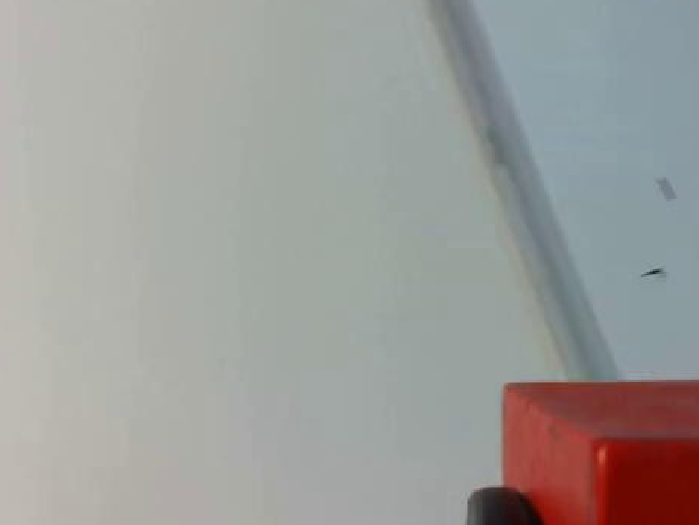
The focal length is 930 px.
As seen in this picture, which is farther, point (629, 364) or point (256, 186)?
point (256, 186)

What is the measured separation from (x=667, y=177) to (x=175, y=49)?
250 mm

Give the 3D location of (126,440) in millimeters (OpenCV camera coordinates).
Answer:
(-94, 75, 396)

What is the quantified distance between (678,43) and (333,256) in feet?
0.678

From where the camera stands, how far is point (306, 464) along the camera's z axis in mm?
390

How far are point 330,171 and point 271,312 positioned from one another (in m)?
0.077

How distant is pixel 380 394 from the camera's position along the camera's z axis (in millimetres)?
402

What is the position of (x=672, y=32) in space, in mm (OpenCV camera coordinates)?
(163, -115, 471)

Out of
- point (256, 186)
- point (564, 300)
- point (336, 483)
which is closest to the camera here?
point (336, 483)

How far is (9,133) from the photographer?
0.459 m

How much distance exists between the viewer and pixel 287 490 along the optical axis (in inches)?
15.18

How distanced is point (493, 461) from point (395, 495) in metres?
0.043

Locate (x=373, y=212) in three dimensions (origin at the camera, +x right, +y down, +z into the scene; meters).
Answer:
(0.011, -0.024, 0.439)

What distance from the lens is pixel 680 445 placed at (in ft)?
0.301

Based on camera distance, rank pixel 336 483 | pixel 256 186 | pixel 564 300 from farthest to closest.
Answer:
pixel 256 186
pixel 564 300
pixel 336 483

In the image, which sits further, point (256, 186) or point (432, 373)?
point (256, 186)

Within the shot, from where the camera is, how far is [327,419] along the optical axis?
39.8cm

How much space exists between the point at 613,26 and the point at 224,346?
0.252 metres

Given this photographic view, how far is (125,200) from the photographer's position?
44.3 cm

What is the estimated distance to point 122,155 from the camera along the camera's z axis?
0.453 m

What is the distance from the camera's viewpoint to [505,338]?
1.350 ft

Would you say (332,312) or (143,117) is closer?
(332,312)

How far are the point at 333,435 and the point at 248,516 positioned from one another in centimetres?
4.8
